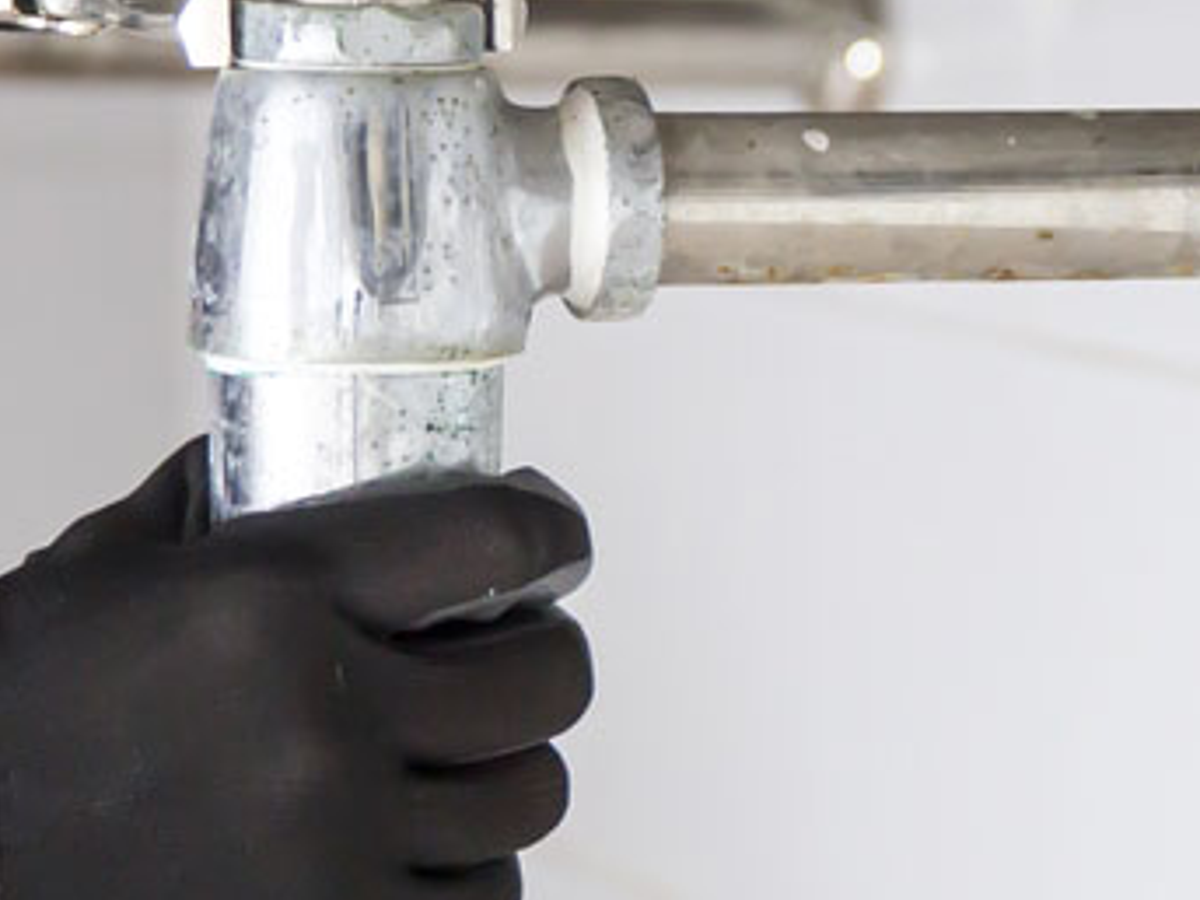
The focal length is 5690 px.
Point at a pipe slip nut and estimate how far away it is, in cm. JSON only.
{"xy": [613, 197], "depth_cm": 100.8}
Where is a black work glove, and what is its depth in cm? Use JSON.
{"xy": [120, 772], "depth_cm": 106.6}
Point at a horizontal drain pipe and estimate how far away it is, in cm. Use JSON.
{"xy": [558, 43], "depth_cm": 163.4}
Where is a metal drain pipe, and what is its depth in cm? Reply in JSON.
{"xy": [362, 12], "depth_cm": 100.8}
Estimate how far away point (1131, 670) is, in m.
1.679
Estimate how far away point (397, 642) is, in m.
1.069
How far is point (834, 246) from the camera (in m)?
1.018
